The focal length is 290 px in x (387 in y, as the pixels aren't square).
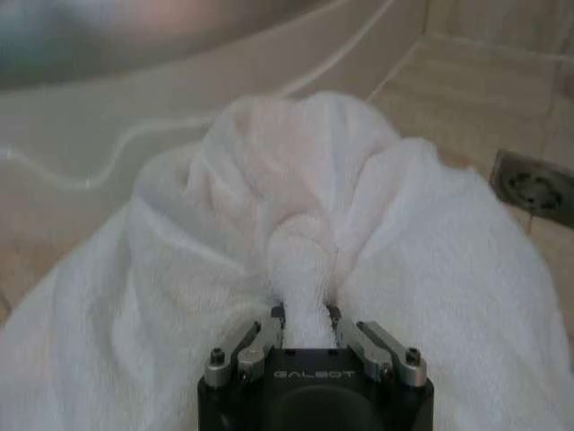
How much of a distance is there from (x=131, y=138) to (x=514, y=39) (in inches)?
30.05

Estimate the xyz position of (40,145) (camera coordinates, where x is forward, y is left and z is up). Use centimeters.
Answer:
(32.2, 28.1, 6.2)

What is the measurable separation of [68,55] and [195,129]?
13.3 centimetres

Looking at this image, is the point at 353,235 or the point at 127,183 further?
the point at 127,183

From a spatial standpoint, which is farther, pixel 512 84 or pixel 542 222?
pixel 512 84

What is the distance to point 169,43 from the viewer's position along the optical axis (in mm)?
325

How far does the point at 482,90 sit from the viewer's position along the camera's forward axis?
56.9cm

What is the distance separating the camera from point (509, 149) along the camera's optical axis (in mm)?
461

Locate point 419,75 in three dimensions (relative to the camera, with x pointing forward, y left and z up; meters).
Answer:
(0.626, -0.279, 0.232)

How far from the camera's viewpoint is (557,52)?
0.592 m

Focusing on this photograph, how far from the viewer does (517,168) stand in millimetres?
433

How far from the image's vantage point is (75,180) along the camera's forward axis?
0.345 meters

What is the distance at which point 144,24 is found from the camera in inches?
12.11

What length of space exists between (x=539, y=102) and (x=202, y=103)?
0.594 metres

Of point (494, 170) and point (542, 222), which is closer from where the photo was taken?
point (542, 222)

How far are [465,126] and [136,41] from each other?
1.677 ft

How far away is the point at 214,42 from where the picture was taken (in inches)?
13.85
